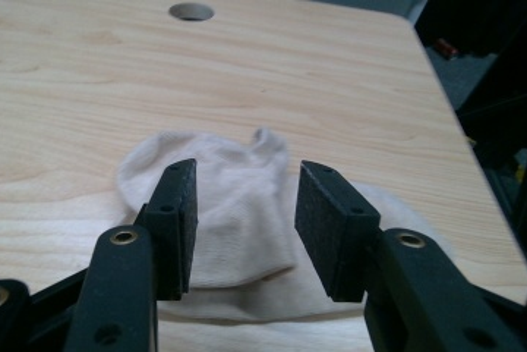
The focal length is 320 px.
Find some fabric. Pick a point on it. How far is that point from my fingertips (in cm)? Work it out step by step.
Where the fingertips would meet: at (247, 194), depth ≈ 11.2 cm
Fabric: at (255, 283), depth ≈ 15.1 cm
Ahead = object depth - fingertip depth = 15.1 - 11.2 = 3.9 cm
Right of the fingertips ≈ 0.7 cm
Down from the fingertips ≈ 4.5 cm
Total distance = sqrt(ahead^2 + right^2 + down^2) = sqrt(3.9^2 + 0.7^2 + 4.5^2) = 6.0 cm
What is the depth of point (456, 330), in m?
0.047
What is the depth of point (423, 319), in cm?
5.0
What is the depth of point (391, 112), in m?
0.256
